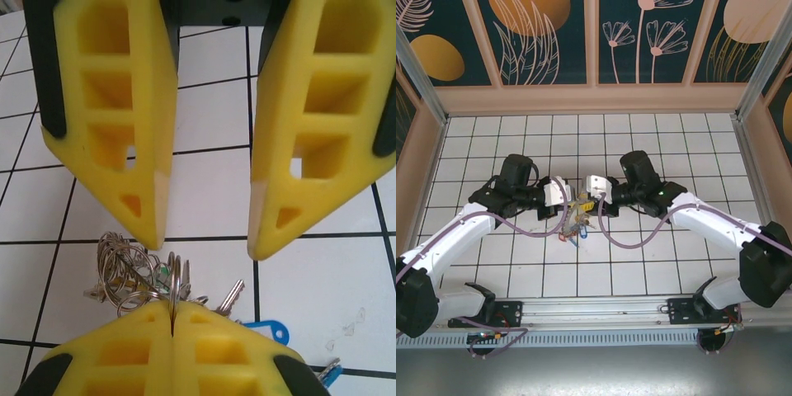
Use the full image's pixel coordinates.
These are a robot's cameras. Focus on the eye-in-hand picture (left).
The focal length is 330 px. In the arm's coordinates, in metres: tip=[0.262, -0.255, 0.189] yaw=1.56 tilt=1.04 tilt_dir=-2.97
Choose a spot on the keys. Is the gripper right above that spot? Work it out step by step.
Keys: at (230, 297)
Where the gripper would land: (243, 367)
Gap right in the image ~ -0.005 m
Gap up in the image ~ 0.052 m
Image right, in the arm's axes = (cos(yaw), sin(yaw)) = (cos(1.56), sin(1.56)) = (0.011, 1.000)
Image up, in the arm's axes = (-sin(yaw), cos(yaw)) = (-1.000, 0.011)
Move = gap right * image right + gap up * image up = -0.005 * (0.011, 1.000) + 0.052 * (-1.000, 0.011) = (-0.052, -0.004) m
New position = tip + move = (0.262, -0.255) + (-0.052, -0.004) = (0.210, -0.259) m
Distance to move = sqrt((-0.052)**2 + (-0.004)**2) = 0.052 m
Lined up (within 0.02 m)? 0.052 >= 0.02, so no
